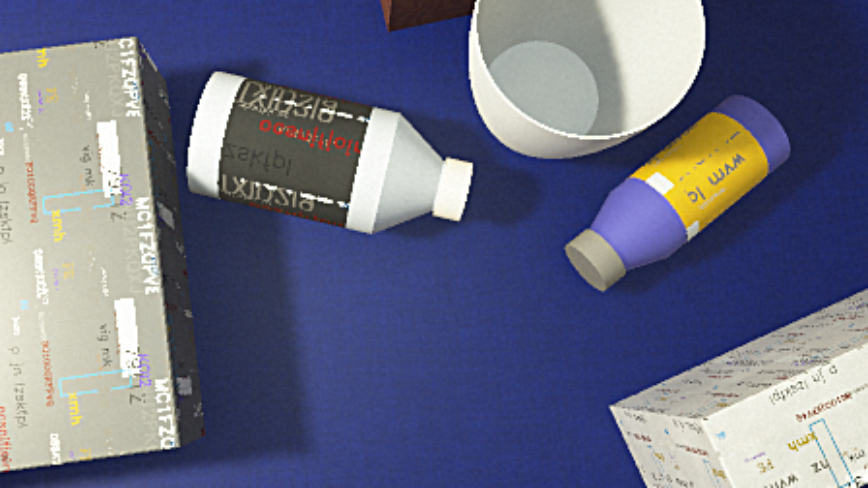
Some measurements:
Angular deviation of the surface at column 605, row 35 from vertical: 13°
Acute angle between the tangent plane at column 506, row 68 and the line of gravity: 89°
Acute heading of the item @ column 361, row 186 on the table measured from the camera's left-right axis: 13°
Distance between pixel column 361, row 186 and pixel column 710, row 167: 17.3 centimeters
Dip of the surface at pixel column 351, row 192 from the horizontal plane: 36°
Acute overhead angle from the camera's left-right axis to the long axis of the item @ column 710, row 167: 39°
